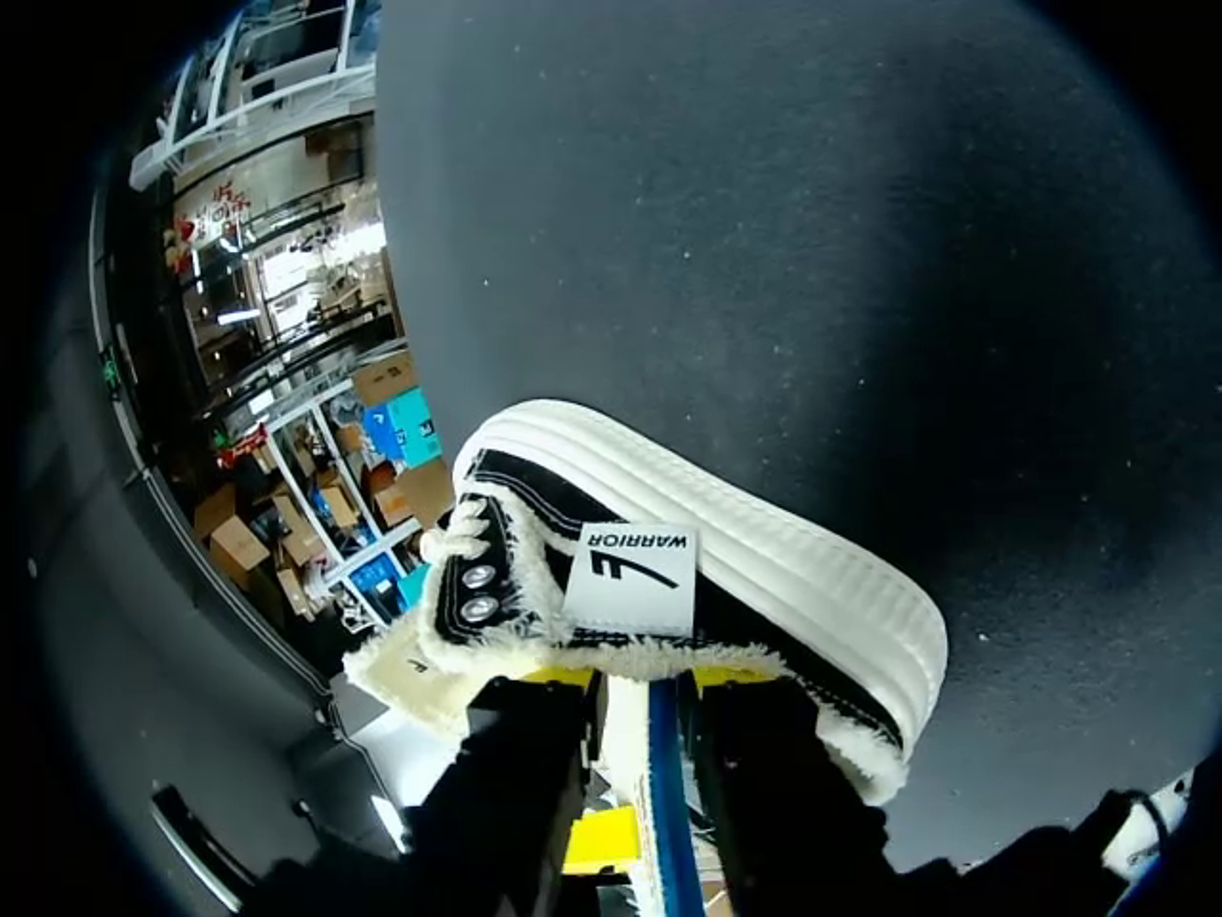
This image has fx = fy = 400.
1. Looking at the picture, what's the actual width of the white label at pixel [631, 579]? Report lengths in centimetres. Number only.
3
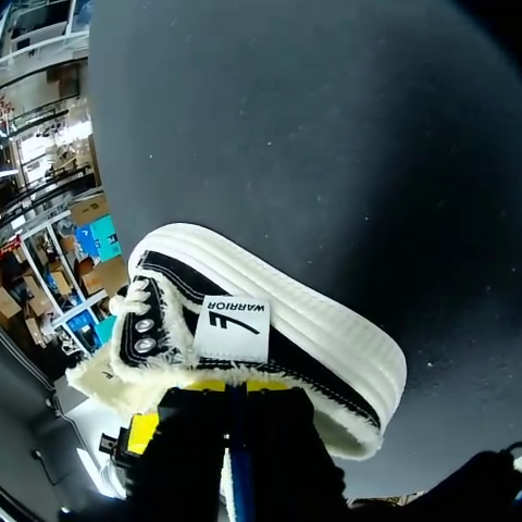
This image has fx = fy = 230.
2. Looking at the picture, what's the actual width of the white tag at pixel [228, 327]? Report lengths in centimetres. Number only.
3
